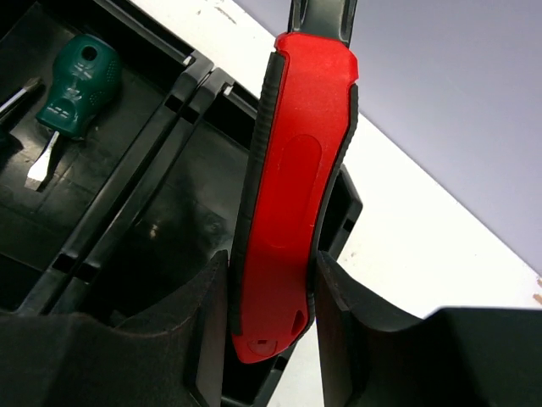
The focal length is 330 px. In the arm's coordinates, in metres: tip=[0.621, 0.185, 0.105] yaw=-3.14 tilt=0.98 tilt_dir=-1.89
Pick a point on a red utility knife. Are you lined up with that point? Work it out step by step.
Red utility knife: at (307, 109)
Where the gripper would land, going straight down: (270, 258)
Offset right in the image ~ -0.008 m (as if seen from straight overhead; perspective puts the point's pixel right of the landing spot)
Offset up in the image ~ 0.050 m
Image right, in the arm's axes = (cos(yaw), sin(yaw)) = (cos(-3.14), sin(-3.14)) = (-1.000, -0.002)
Image up, in the arm's axes = (-sin(yaw), cos(yaw)) = (0.002, -1.000)
Move = offset right * image right + offset up * image up = -0.008 * (-1.000, -0.002) + 0.050 * (0.002, -1.000) = (0.008, -0.050) m
Goal = tip + move = (0.621, 0.185) + (0.008, -0.050) = (0.629, 0.135) m
Distance to move = sqrt(0.008**2 + (-0.050)**2) = 0.051 m
Lined up (within 0.02 m)? 0.051 >= 0.02, so no
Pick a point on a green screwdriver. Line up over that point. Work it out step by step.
Green screwdriver: at (87, 67)
Where the gripper would land, going straight down: (270, 258)
Offset right in the image ~ -0.080 m
Offset up in the image ~ 0.106 m
Image right, in the arm's axes = (cos(yaw), sin(yaw)) = (cos(-3.14), sin(-3.14)) = (-1.000, -0.002)
Image up, in the arm's axes = (-sin(yaw), cos(yaw)) = (0.002, -1.000)
Move = offset right * image right + offset up * image up = -0.080 * (-1.000, -0.002) + 0.106 * (0.002, -1.000) = (0.080, -0.106) m
Goal = tip + move = (0.621, 0.185) + (0.080, -0.106) = (0.701, 0.079) m
Distance to move = sqrt(0.080**2 + (-0.106)**2) = 0.133 m
Lined up already (within 0.02 m)? 0.133 >= 0.02, so no
